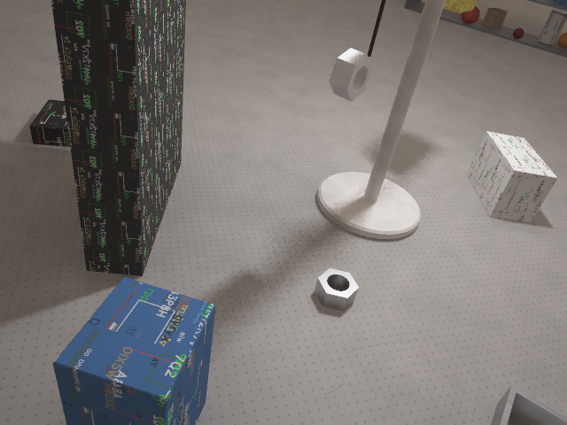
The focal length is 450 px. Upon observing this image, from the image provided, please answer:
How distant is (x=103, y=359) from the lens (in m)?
0.26

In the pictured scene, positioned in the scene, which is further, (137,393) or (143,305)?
(143,305)

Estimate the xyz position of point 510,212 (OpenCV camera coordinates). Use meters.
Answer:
(0.340, 0.001, 0.663)

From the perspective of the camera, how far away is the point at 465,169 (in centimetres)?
78.3

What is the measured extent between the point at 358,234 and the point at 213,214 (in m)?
0.18

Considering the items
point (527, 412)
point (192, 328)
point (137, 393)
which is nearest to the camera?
point (137, 393)

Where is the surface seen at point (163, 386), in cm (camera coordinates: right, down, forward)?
(-6.5, 9.4, 24.9)

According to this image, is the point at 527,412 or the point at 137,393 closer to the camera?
the point at 137,393

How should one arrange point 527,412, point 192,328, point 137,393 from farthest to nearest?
point 527,412
point 192,328
point 137,393

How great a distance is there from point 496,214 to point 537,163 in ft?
0.31

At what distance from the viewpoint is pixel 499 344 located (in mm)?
467

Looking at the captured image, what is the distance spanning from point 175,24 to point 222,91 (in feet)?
1.32

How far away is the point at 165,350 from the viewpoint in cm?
26.8

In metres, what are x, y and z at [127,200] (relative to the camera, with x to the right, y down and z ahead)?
(-0.139, -0.011, 0.412)

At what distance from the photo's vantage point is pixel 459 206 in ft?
2.23

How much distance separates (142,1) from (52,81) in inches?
21.51

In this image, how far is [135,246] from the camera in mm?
444

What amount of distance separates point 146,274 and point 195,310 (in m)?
0.20

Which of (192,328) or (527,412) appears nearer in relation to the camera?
(192,328)

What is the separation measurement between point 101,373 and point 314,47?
44.05 inches

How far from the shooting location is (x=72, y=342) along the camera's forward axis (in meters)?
0.26

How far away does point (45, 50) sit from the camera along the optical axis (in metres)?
0.89

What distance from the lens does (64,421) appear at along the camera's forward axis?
1.125 ft
